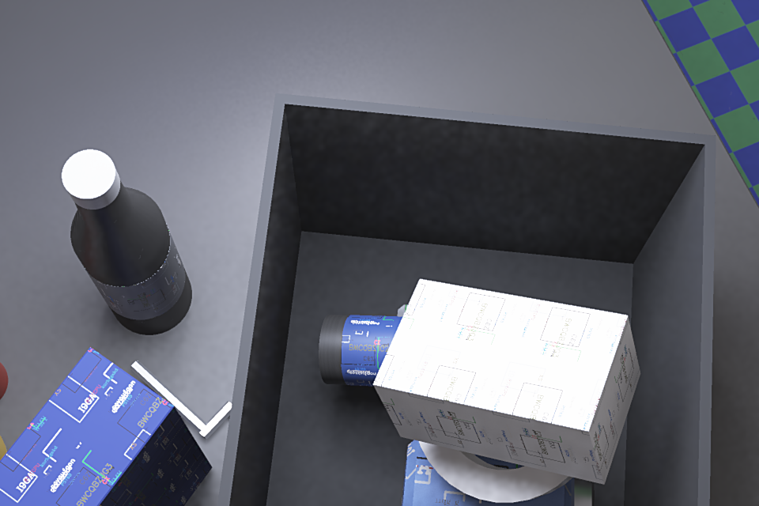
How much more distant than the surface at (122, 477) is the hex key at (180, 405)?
roughly 8.0 inches
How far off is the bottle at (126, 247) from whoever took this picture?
roughly 31.6 inches
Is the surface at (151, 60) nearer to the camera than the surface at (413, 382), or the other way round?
the surface at (413, 382)
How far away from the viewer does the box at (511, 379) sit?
roughly 28.0 inches
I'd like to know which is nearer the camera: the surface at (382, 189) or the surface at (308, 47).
the surface at (382, 189)
